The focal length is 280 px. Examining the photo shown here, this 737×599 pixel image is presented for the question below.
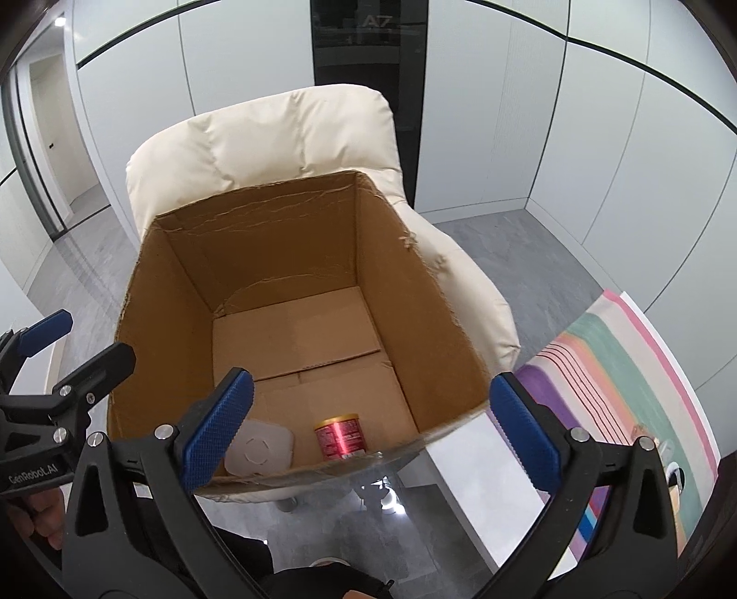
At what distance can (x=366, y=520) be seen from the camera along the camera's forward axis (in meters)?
0.575

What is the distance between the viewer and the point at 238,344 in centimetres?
42.7

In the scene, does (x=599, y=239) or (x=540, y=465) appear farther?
(x=599, y=239)

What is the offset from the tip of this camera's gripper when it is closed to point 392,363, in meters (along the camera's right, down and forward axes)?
(0.031, 0.071, 0.284)

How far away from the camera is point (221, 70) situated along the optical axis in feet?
1.873

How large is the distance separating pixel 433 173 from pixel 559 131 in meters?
0.747

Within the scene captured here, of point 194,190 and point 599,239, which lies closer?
point 194,190

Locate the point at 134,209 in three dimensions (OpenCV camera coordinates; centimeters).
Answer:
(-38.5, -13.3, 33.2)

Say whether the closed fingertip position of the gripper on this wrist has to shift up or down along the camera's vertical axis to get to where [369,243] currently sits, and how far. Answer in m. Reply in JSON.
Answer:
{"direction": "up", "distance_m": 0.100}

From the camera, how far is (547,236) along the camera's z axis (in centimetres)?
133.5

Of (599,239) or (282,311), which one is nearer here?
(282,311)

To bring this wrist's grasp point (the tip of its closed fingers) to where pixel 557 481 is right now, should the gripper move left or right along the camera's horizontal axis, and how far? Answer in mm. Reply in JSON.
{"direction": "right", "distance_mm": 49}

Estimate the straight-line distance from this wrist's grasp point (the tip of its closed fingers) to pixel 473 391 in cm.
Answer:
11.0

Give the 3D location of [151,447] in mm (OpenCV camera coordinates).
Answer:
(-61, 44, 53)

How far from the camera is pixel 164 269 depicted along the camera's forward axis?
29.7 centimetres

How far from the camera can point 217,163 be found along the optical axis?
1.406 ft

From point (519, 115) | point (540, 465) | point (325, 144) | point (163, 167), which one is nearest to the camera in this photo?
point (540, 465)

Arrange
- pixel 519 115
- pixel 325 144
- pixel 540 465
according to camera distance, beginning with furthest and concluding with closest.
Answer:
pixel 519 115
pixel 325 144
pixel 540 465

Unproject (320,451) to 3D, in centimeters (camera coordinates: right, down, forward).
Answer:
(-7.1, 22.7, 35.2)

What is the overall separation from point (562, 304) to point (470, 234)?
0.559 m

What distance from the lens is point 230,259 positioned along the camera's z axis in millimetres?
385

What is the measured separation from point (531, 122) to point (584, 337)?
1.177m

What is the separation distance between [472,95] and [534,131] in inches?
17.69

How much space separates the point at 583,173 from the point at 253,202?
1413 mm

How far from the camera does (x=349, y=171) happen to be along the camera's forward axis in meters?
0.342

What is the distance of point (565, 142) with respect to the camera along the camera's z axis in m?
1.027

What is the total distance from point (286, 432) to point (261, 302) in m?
0.222
